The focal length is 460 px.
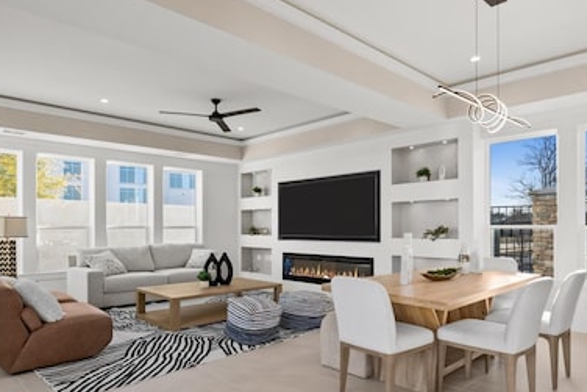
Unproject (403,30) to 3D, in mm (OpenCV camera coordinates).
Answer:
(926, -1385, 4038)

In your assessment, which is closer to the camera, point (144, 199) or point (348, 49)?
point (348, 49)

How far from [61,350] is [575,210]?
5.24 metres

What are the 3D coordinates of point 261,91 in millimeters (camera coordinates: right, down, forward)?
(-395, -1257, 5720)

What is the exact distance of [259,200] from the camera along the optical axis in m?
8.76

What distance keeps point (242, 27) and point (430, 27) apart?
1.62 metres

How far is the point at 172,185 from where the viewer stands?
8344 mm

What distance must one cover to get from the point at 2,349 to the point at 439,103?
504cm

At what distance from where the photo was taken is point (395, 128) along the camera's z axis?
634cm

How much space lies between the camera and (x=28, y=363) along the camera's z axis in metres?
3.41

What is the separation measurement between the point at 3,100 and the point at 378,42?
15.4 ft

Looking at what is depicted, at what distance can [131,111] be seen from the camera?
6.61m

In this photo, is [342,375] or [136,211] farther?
[136,211]

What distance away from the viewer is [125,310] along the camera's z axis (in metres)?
5.85

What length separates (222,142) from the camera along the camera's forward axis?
27.6ft

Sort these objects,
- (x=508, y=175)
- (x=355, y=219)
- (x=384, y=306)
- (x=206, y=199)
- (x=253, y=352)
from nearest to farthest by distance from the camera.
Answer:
(x=384, y=306) → (x=253, y=352) → (x=508, y=175) → (x=355, y=219) → (x=206, y=199)

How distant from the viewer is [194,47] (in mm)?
3494

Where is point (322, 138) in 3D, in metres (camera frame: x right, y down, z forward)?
(0.44, -0.88, 7.30)

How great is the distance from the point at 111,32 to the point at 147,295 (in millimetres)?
3318

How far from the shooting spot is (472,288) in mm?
3104

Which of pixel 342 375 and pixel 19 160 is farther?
pixel 19 160

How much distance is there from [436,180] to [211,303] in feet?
11.2

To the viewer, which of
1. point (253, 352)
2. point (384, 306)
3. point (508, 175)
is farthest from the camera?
point (508, 175)
